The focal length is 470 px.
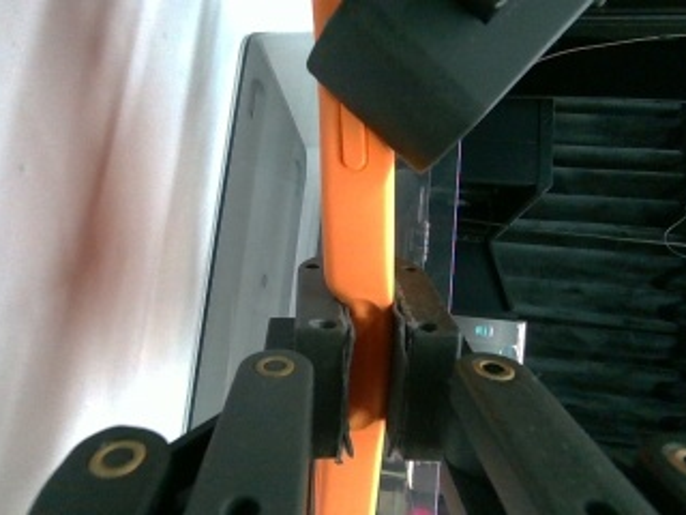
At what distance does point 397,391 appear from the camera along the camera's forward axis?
0.283 ft

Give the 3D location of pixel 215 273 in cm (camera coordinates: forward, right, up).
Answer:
(19.3, -5.4, -0.7)

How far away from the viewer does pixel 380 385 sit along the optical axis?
0.304 ft

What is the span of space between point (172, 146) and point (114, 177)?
0.035 m

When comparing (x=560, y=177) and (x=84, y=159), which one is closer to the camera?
(x=84, y=159)

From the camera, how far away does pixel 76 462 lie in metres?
0.052

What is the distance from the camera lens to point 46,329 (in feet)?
0.332

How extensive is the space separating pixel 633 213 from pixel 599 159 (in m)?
0.265

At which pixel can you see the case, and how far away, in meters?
(354, 234), 0.086 meters

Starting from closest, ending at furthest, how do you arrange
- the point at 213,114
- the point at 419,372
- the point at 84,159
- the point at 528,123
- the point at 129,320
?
the point at 419,372, the point at 84,159, the point at 129,320, the point at 213,114, the point at 528,123

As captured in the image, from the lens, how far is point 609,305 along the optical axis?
1.985 m

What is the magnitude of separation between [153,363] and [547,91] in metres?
1.456

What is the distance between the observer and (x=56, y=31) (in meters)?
0.097

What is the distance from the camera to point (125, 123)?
12.5cm

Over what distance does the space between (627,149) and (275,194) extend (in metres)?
2.216

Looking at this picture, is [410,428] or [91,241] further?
[91,241]

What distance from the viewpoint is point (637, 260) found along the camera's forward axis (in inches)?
78.71

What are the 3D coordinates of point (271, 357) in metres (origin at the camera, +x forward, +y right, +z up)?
(0.073, -0.011, -0.016)
